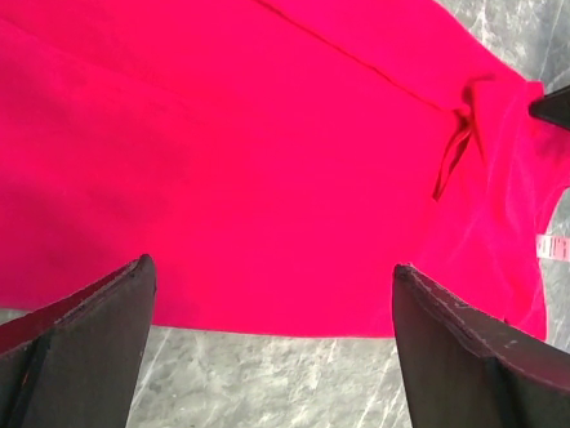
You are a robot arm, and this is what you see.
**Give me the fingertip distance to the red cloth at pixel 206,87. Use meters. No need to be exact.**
~0.16 meters

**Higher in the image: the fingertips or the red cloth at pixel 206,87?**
the red cloth at pixel 206,87

